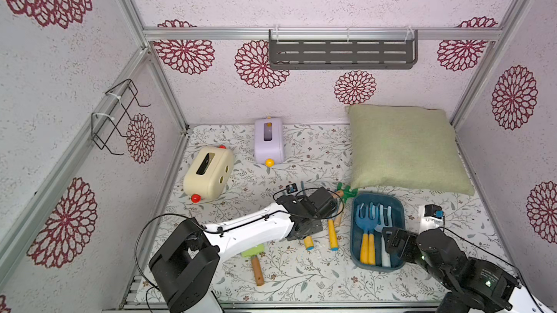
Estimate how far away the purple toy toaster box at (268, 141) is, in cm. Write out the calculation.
Actual span ≈ 11.0 cm
Edges: (253, 141), (283, 141)
Span in pixels = 283 - 253 = 30 px
Focal length ≈ 290 px
Distance from the camera = focal length * actual span / span in pixels = 290 * 11.0 / 30 = 106.3 cm
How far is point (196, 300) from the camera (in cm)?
47.4
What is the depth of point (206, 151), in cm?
102.6
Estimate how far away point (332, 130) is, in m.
1.233
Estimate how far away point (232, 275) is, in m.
0.847
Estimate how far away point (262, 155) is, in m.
1.053
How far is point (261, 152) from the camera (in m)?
1.045
